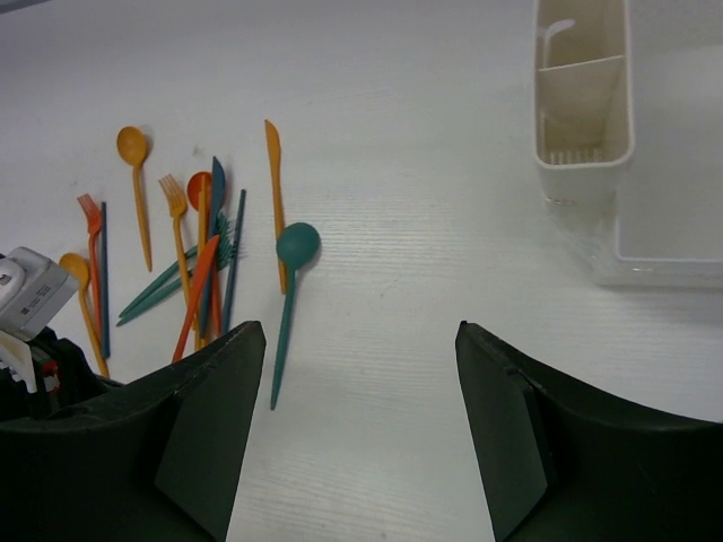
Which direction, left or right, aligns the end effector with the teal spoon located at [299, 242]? Left!
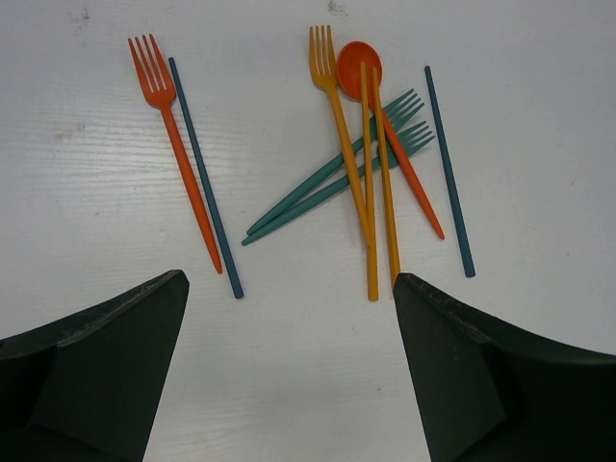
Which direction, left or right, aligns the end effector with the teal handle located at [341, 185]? Right!
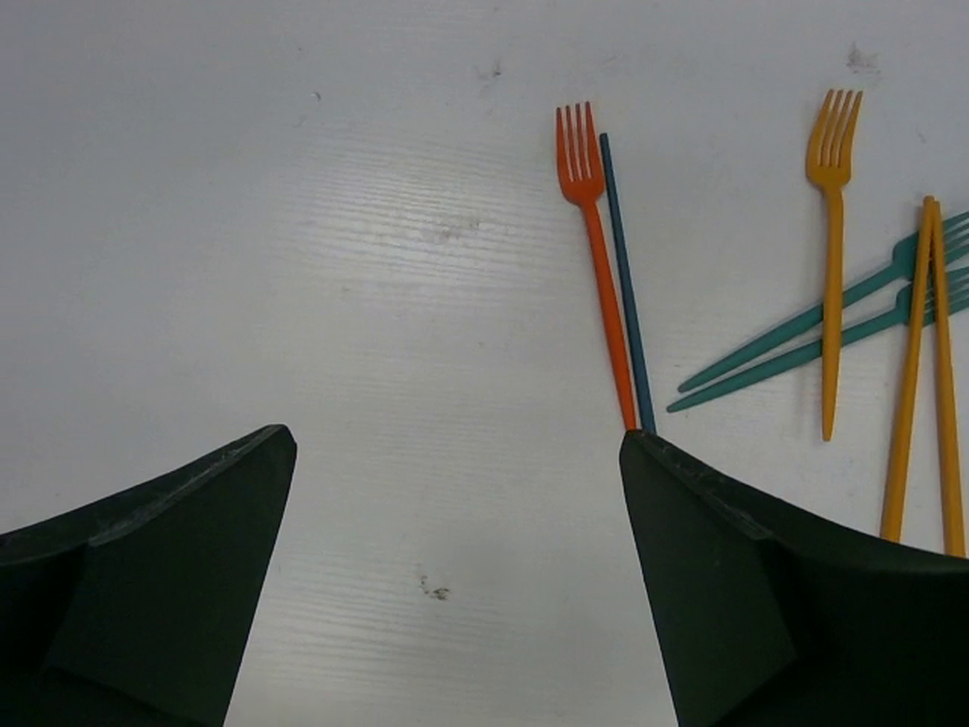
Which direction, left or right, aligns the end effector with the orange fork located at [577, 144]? Right!
